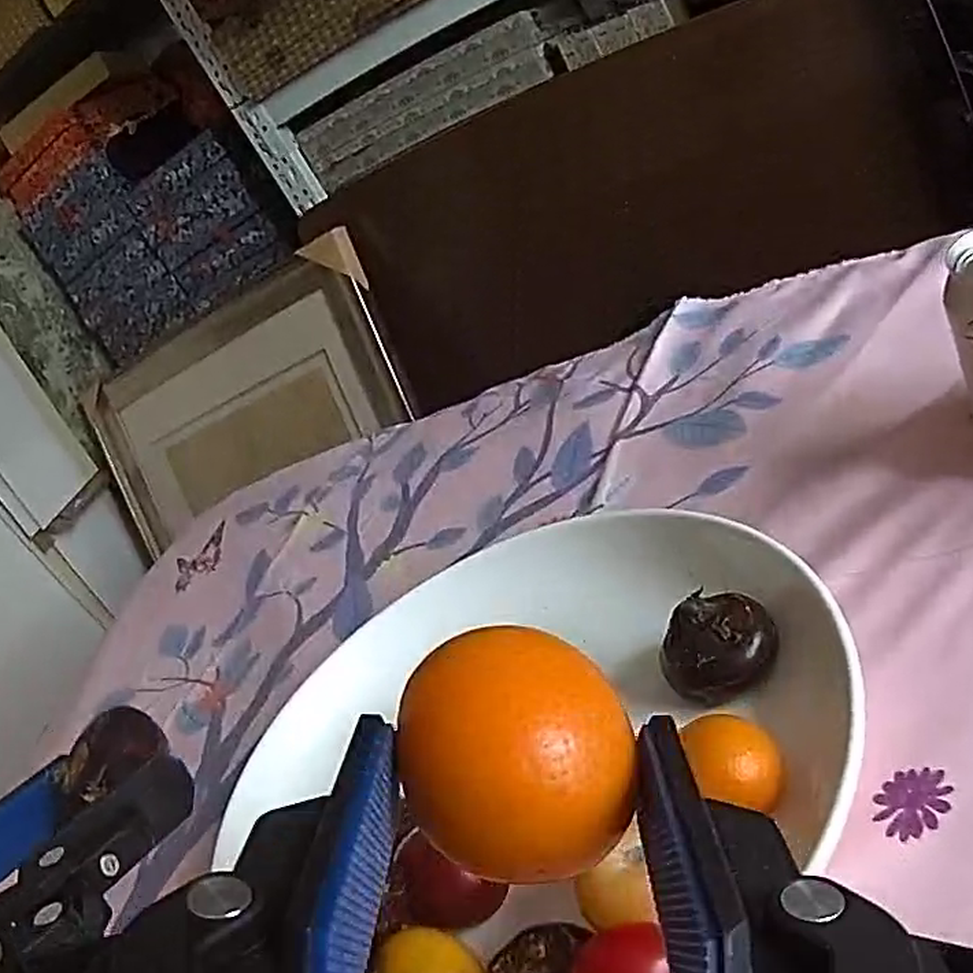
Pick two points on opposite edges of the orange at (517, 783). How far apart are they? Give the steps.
True size ~ 3.9 cm
Endpoints: (512, 626), (521, 884)
Size in pixels = sqrt((521 - 512)**2 + (884 - 626)**2) = 258 px
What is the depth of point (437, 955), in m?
0.23
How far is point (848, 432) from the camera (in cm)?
38.4
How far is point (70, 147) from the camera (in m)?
1.28
